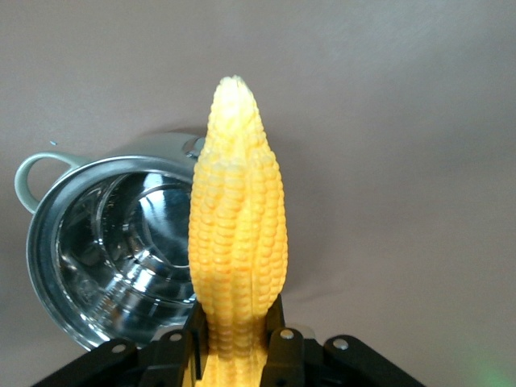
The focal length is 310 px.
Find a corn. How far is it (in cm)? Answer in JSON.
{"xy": [237, 234], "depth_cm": 12.3}
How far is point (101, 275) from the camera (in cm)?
36.3
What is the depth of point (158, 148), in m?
0.282
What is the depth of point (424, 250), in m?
0.417
